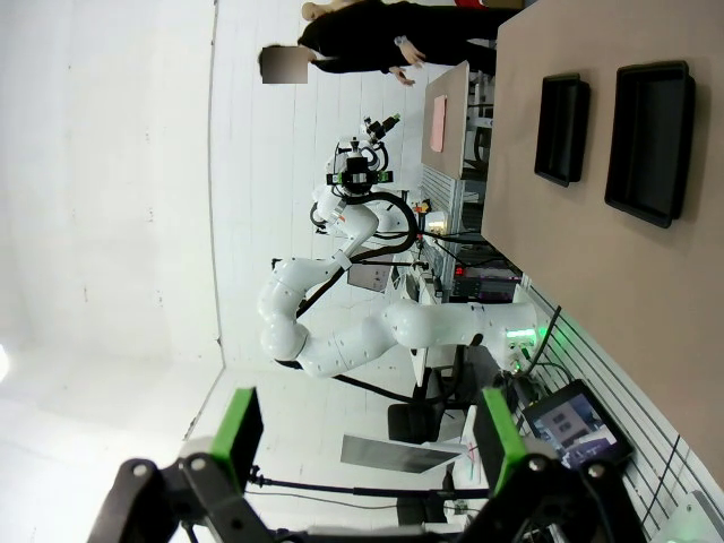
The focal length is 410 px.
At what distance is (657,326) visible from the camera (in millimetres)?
391

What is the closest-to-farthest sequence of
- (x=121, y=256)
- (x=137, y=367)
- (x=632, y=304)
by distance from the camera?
1. (x=632, y=304)
2. (x=121, y=256)
3. (x=137, y=367)

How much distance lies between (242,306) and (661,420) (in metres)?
3.600

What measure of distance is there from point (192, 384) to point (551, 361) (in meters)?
3.506

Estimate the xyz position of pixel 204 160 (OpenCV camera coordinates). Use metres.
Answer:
(-1.354, -1.048, 3.206)

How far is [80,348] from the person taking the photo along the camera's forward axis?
12.077 feet

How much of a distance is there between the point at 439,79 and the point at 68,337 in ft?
14.392

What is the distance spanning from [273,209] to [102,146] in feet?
5.809

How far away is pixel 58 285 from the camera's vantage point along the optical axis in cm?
343.4

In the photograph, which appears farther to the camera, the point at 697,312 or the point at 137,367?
the point at 137,367

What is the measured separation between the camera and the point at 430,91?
256.6 centimetres

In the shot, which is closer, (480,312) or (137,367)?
(480,312)

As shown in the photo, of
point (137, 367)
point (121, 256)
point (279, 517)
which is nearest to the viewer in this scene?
point (279, 517)

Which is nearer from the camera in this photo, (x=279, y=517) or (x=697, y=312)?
(x=697, y=312)

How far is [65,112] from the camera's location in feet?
9.450

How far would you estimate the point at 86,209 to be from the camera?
3218 mm

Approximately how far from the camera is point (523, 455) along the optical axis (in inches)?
3.79

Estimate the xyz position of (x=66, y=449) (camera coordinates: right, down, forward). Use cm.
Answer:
(-242.7, 138.3, 248.9)

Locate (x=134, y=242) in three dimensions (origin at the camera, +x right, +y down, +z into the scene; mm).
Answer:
(-2128, -365, 3373)

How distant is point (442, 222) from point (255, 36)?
2.379 meters

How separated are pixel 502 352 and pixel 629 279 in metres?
0.593

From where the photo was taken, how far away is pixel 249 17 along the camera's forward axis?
2.864 metres

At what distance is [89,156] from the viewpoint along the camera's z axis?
3.058 meters
